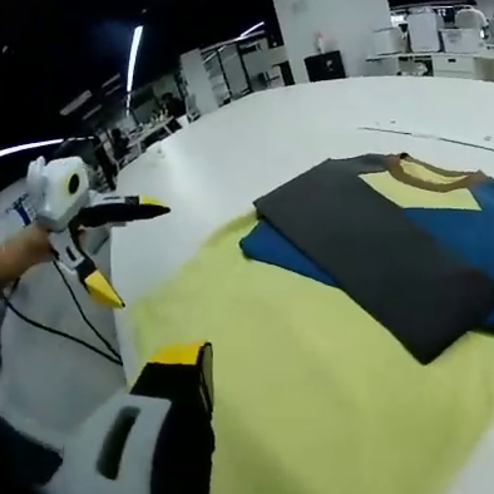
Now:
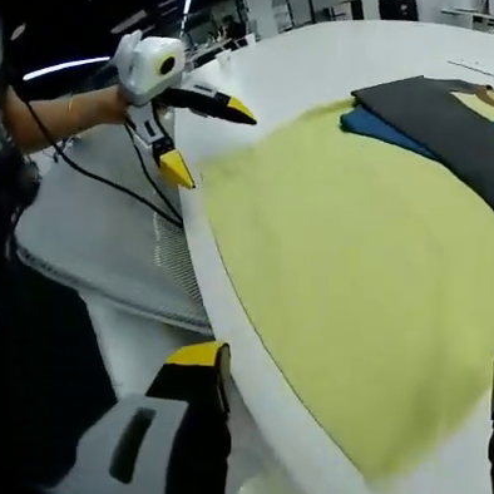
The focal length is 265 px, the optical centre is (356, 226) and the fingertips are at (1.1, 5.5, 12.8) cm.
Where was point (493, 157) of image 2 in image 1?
[403, 267]
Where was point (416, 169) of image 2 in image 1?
[321, 302]
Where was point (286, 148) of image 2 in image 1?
[195, 285]
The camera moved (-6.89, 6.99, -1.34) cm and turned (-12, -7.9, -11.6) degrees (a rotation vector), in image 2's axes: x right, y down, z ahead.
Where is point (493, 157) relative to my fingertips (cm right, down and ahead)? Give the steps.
Same point in image 1: (403, 267)
Lens distortion: too large to triangulate
Estimated depth ≈ 23.7 cm
Right of the camera ≈ 13.8 cm
Down from the camera ≈ -7.0 cm
Offset = (right, down, depth) - fingertips = (13.8, -7.0, 23.7) - (1.1, 5.5, 12.8) = (12.7, -12.5, 10.9) cm
Is that point where the fingertips would close? no
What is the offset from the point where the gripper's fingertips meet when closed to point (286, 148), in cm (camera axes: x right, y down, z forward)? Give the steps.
Same point in image 1: (195, 285)
Lens distortion: too large to triangulate
Estimated depth ≈ 30.1 cm
Right of the camera ≈ -8.5 cm
Down from the camera ≈ -9.4 cm
Offset = (right, down, depth) - fingertips = (-8.5, -9.4, 30.1) - (1.1, 5.5, 12.8) = (-9.6, -14.9, 17.3) cm
Is that point where the fingertips would close? no
